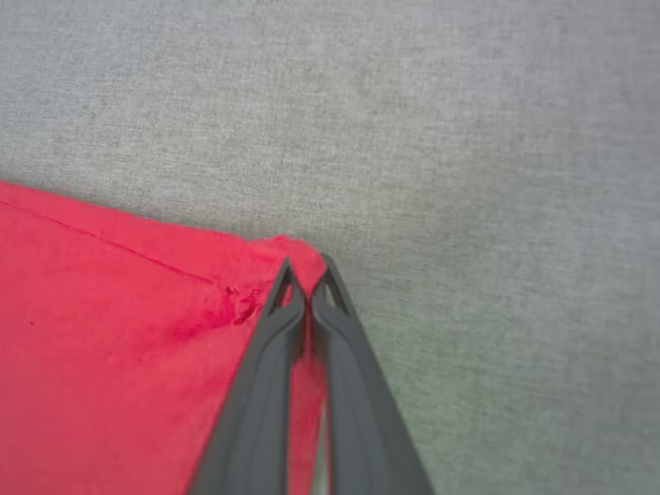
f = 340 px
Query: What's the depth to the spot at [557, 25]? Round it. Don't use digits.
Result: Fourteen centimetres.
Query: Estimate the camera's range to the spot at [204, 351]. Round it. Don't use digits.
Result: Thirteen centimetres.
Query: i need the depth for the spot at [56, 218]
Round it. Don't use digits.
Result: Fifteen centimetres.
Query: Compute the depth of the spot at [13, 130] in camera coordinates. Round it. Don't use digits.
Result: Sixteen centimetres.
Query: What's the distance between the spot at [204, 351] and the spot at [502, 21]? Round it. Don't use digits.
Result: Nineteen centimetres.
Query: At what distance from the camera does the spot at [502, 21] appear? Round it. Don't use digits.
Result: Fifteen centimetres.
